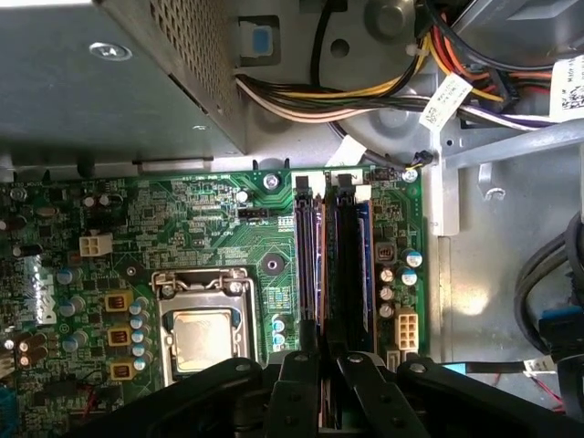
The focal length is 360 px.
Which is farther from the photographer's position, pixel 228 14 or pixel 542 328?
pixel 542 328

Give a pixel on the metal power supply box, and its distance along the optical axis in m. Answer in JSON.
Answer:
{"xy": [92, 82], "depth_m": 0.073}

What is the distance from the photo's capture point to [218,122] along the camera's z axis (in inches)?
4.79

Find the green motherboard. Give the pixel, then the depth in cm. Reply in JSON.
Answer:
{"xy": [182, 219], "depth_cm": 18.9}

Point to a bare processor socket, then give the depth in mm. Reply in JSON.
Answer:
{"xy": [201, 333], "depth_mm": 188}

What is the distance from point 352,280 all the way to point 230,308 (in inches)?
2.60

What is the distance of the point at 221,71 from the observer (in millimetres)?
132

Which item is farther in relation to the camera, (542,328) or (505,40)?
(542,328)

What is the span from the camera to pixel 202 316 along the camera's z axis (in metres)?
0.187

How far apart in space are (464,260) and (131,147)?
18.4 cm

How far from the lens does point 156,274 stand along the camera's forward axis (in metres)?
0.186

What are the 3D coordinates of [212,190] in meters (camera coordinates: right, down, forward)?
(-0.042, -0.017, 0.188)

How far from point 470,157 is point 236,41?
0.128 m

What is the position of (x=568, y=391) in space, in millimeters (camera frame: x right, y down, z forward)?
(129, 79, 167)

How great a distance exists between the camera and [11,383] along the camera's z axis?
0.193m

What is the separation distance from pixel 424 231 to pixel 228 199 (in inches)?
4.24

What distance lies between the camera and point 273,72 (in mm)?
193

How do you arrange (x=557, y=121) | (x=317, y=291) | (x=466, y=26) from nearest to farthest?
1. (x=557, y=121)
2. (x=466, y=26)
3. (x=317, y=291)

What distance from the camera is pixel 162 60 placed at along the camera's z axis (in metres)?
0.067

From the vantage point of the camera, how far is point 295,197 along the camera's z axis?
172 mm
